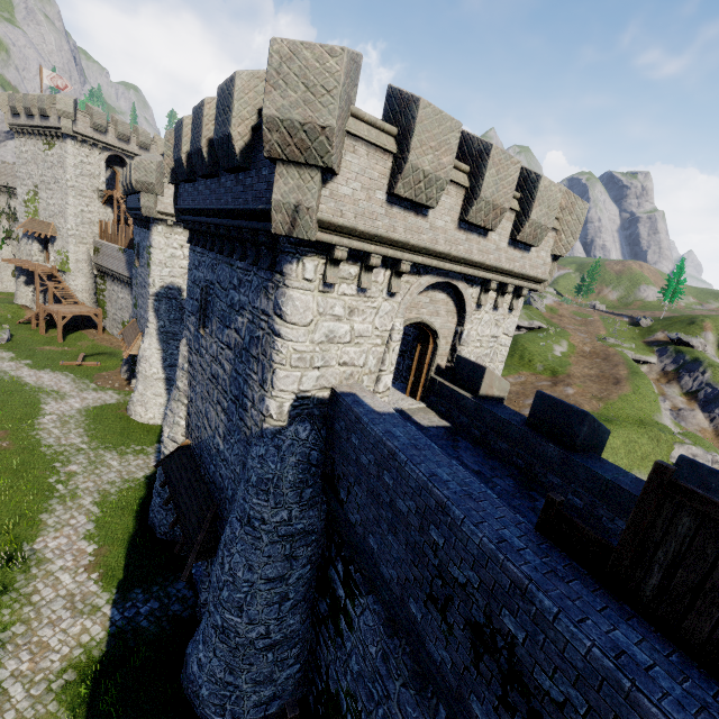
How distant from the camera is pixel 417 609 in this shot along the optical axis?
5.96 m

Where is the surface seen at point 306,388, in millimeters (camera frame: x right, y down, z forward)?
(-1335, 717, 8992)

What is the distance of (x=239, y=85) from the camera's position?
768 centimetres

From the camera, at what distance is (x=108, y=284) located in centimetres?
4088

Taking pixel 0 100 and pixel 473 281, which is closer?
pixel 473 281

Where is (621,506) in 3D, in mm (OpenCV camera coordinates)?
(5057, 2826, 6930)

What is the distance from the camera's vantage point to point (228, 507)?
11.3 metres

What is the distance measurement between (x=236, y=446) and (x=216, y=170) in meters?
7.93

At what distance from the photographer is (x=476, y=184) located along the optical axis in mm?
9078

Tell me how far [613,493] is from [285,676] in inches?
405

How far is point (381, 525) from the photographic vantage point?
704 cm

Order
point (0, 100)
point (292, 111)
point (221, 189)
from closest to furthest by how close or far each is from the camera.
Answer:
point (292, 111)
point (221, 189)
point (0, 100)

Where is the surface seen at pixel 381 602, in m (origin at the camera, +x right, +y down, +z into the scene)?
(0.44, 4.84, 7.16)

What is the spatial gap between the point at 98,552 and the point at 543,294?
249 feet

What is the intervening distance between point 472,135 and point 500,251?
11.0ft

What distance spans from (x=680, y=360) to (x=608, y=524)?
5737 cm

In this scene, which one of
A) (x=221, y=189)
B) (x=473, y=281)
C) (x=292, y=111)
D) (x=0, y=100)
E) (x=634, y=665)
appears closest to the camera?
(x=634, y=665)

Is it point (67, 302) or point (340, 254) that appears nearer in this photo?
point (340, 254)

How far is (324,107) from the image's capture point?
621 centimetres

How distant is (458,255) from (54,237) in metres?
48.8

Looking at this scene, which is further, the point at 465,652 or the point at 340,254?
the point at 340,254

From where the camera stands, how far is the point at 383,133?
7570 millimetres

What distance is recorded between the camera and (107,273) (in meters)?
39.9
